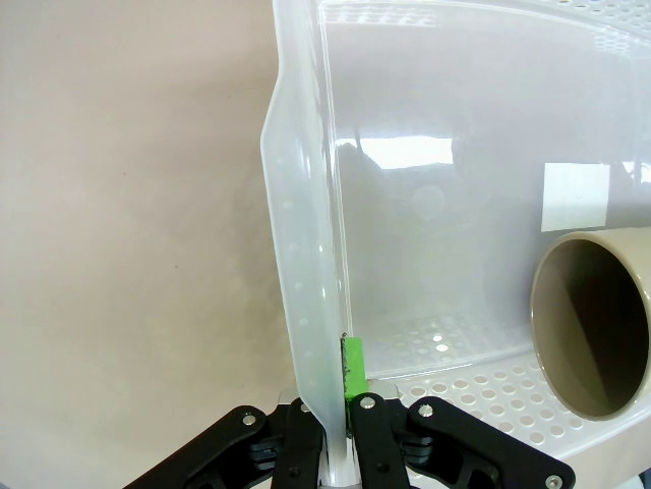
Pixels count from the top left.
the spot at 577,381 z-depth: 6.2 in.
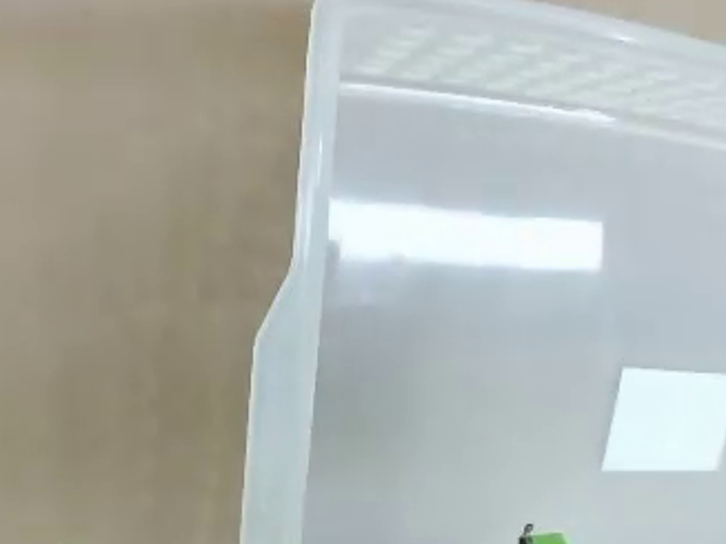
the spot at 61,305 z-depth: 8.5 in.
